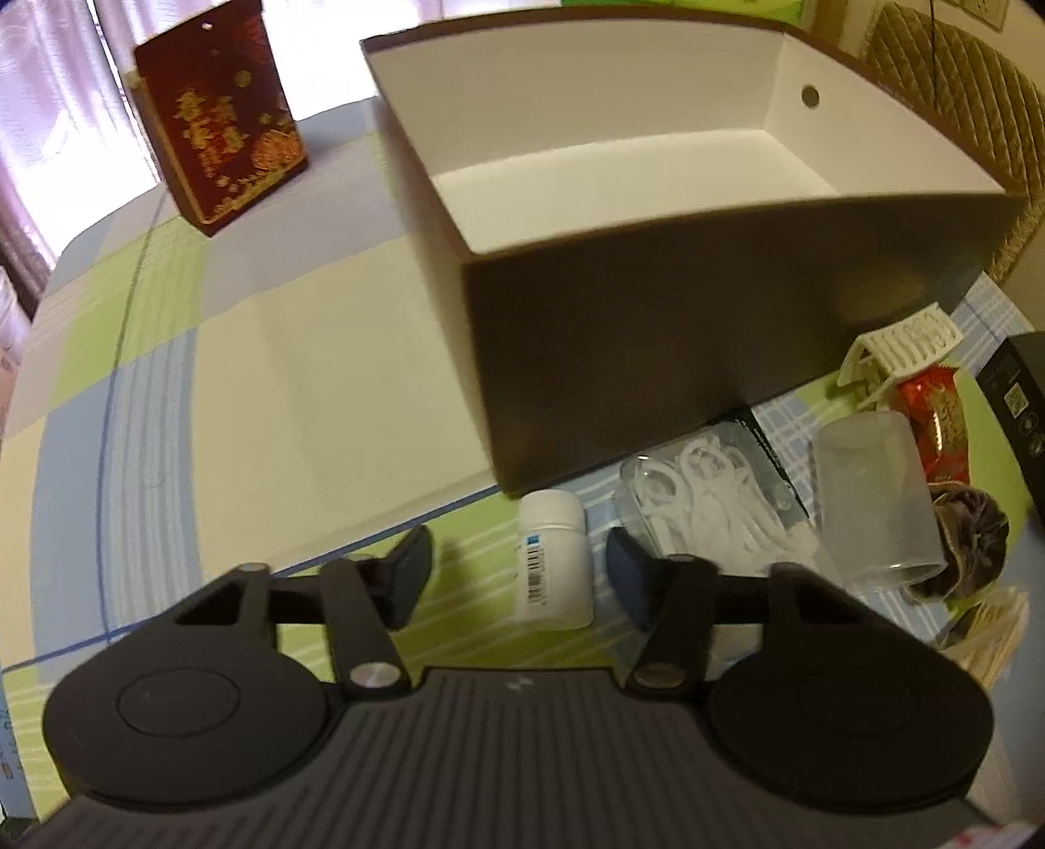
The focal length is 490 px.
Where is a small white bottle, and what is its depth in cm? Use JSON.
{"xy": [554, 561], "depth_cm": 15.5}
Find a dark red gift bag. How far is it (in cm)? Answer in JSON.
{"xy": [218, 124], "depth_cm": 24.0}
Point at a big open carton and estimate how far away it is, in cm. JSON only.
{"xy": [718, 340], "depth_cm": 14.3}
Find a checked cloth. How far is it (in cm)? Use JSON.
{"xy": [216, 391], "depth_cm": 22.5}
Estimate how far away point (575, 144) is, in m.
0.325
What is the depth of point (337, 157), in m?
0.343
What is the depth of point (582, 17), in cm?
23.6
